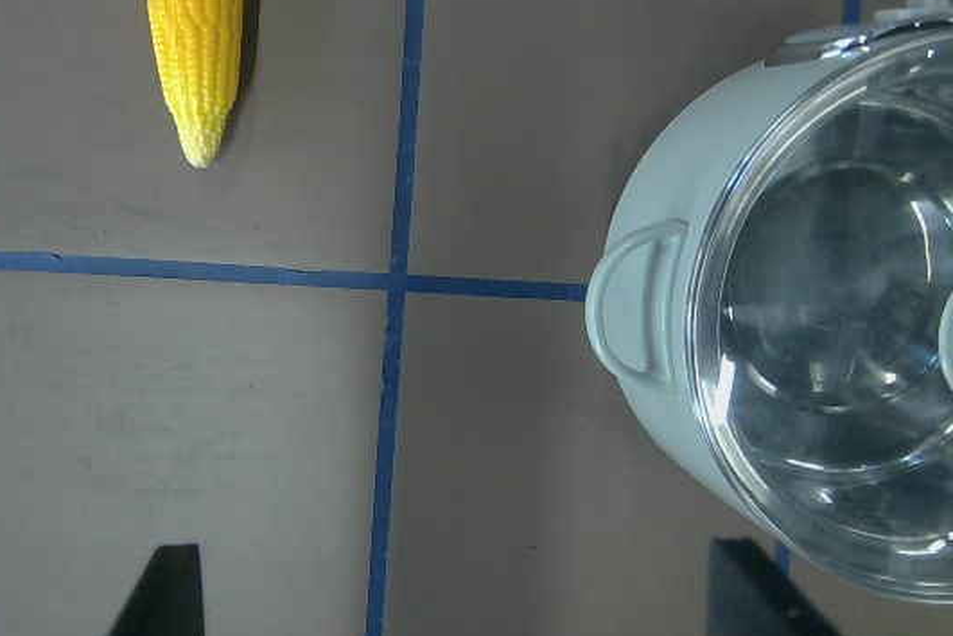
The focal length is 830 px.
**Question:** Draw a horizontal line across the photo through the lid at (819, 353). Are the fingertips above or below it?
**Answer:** below

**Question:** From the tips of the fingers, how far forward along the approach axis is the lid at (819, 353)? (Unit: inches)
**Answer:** approx. 11 in

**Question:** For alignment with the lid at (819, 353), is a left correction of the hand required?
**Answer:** no

